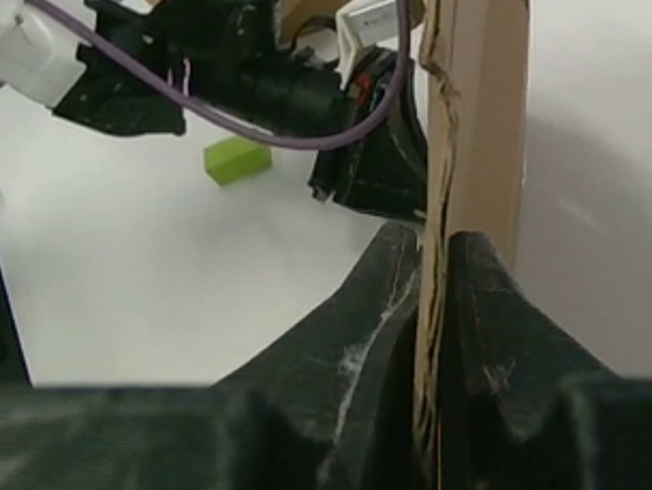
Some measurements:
Find the distance between pixel (563,13) and the camera.
A. 374 mm
B. 648 mm
B
Find the distance between pixel (148,105) and the camera.
A. 300 mm
B. 548 mm
B
Find the distance between pixel (449,247) and the camera.
A. 123 mm
B. 253 mm
A
Find the distance between pixel (182,215) and the camera.
A. 1492 mm
B. 731 mm
C. 358 mm
B
Find the distance between pixel (184,152) and the camera.
A. 543 mm
B. 1078 mm
C. 765 mm
C
Find the distance between pixel (43,463) and the camera.
A. 63 mm
B. 115 mm
C. 35 mm
C
how far apart pixel (43,463) and pixel (182,215)
A. 1042 mm
B. 477 mm
C. 705 mm
D. 322 mm
C
Checking: how far is pixel (214,148) from my camera right now?
A. 401 mm
B. 713 mm
B
